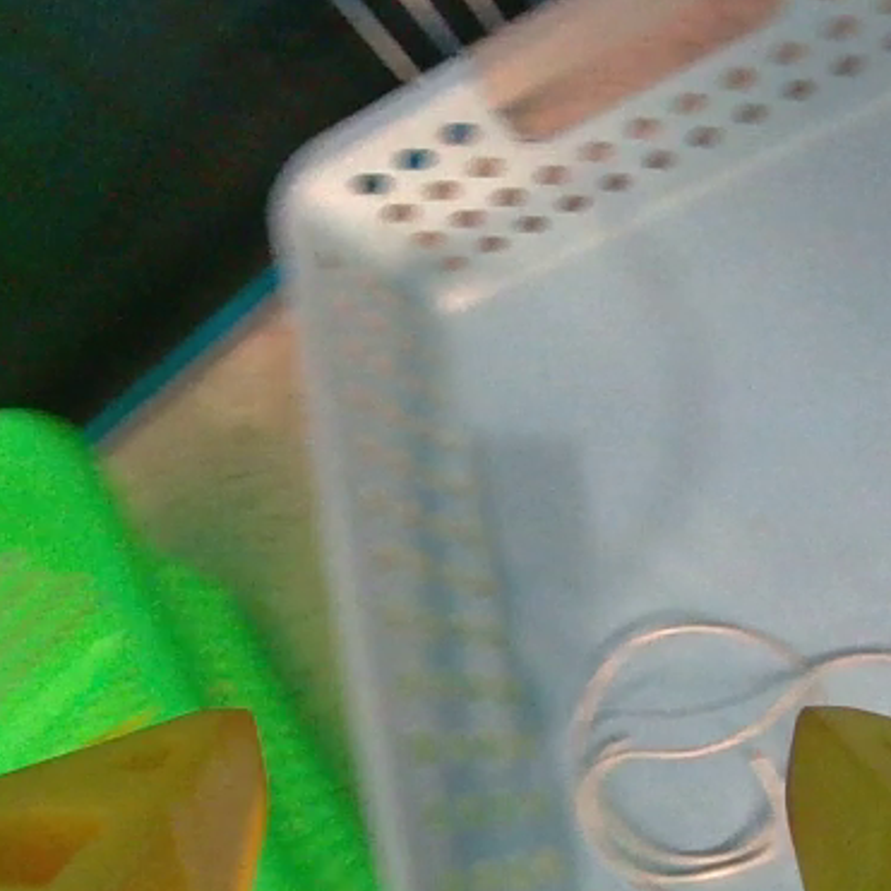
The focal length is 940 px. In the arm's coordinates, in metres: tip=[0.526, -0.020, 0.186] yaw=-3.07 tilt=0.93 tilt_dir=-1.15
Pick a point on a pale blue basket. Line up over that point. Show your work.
Pale blue basket: pixel (375, 543)
Where the gripper would land: (803, 783)
Error right in the image ≈ -0.082 m
Error up in the image ≈ 0.054 m
Image right, in the arm's axes = (cos(yaw), sin(yaw)) = (cos(-3.07), sin(-3.07)) = (-0.997, -0.072)
Image up, in the arm's axes = (-sin(yaw), cos(yaw)) = (0.072, -0.997)
Move = error right × image right + error up × image up = -0.082 × (-0.997, -0.072) + 0.054 × (0.072, -0.997) = (0.086, -0.048) m
Goal = tip + move = (0.526, -0.020) + (0.086, -0.048) = (0.612, -0.068) m
Distance to move = √(0.086² + (-0.048)²) = 0.098 m
Lined up to begin with (within 0.02 m)? 0.098 ≥ 0.02, so no
